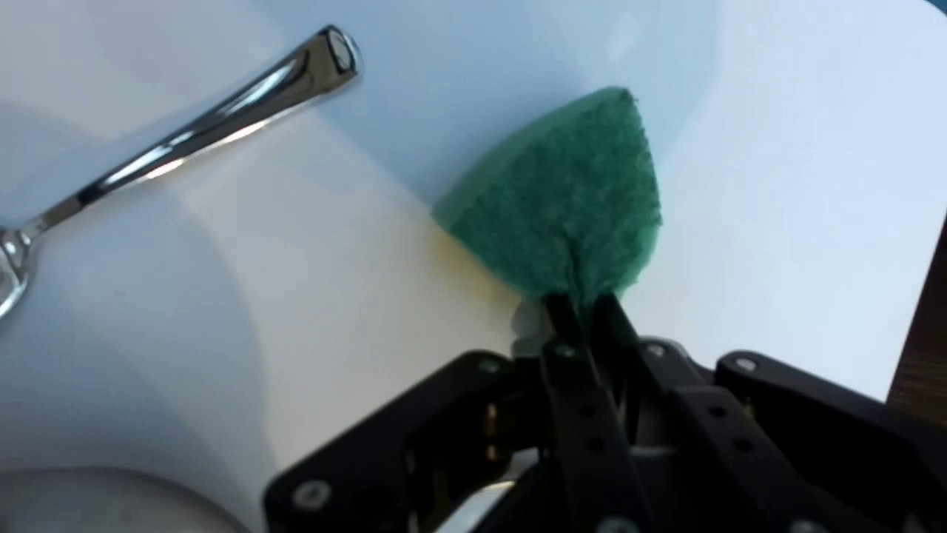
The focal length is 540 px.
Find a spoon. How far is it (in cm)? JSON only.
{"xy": [185, 143], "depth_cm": 16.3}
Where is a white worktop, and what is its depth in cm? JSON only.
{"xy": [799, 207], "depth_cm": 19.1}
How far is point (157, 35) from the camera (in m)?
0.158
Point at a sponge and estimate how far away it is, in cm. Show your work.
Location: (569, 185)
Edges: (500, 277), (645, 132)
Size in the image = sqrt((645 - 500)**2 + (277 - 132)**2) = 205 px
Actual size ~ 6.4 cm
Depth = focal length * actual size / size in the image = 540 * 6.4 / 205 = 16.9 cm
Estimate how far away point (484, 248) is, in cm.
17.1
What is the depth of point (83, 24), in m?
0.156
